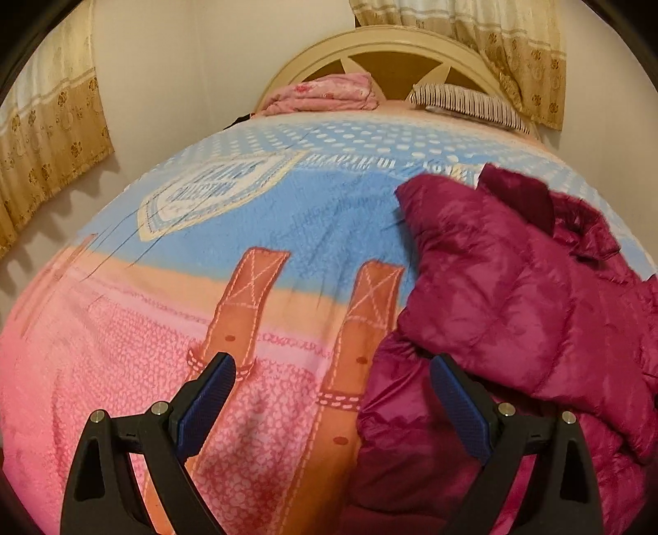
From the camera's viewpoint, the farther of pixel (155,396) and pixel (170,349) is pixel (170,349).
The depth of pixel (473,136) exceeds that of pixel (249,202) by 0.30 m.
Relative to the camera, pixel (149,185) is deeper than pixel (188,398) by 0.42 m.
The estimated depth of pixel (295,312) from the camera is 0.19 m.
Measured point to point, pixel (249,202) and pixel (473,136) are 0.74 m apart.
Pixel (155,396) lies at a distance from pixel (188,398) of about 0.12 m.
